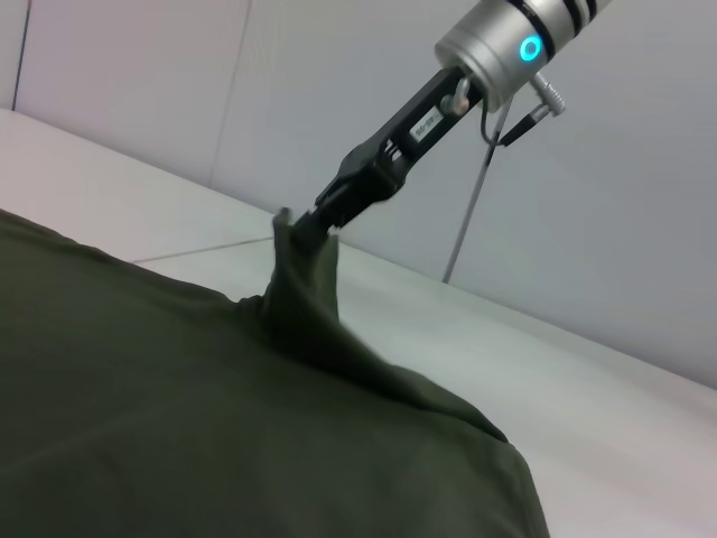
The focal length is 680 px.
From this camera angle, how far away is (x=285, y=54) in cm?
86.6

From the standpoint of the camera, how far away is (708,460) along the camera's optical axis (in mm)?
530

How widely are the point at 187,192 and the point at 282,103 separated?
16.8 centimetres

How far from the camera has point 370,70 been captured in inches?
32.44

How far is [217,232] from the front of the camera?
75.2 cm

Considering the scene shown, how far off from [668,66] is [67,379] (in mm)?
630

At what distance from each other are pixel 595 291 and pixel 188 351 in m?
0.491

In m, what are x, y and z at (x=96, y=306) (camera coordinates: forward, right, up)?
(0.478, -0.177, -0.023)

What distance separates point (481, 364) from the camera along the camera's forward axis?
59.6cm

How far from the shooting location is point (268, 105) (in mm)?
890

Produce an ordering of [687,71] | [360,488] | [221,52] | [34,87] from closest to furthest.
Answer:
[360,488] → [687,71] → [221,52] → [34,87]

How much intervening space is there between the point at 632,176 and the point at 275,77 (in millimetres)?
448

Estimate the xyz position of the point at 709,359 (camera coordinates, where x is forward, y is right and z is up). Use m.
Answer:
(0.726, 0.378, -0.091)

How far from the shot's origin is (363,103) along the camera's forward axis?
0.836m

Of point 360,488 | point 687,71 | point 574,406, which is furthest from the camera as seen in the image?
point 687,71

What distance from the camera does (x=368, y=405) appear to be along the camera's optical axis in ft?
1.457

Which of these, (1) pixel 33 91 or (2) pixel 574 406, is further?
(1) pixel 33 91

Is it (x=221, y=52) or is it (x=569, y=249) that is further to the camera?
(x=221, y=52)

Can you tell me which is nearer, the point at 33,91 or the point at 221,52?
the point at 221,52

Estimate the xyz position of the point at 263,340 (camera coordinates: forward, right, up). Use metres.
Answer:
(0.492, -0.063, -0.048)

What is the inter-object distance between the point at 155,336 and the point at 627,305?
1.713ft

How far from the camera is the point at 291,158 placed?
0.890 m

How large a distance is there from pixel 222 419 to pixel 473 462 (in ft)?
0.492
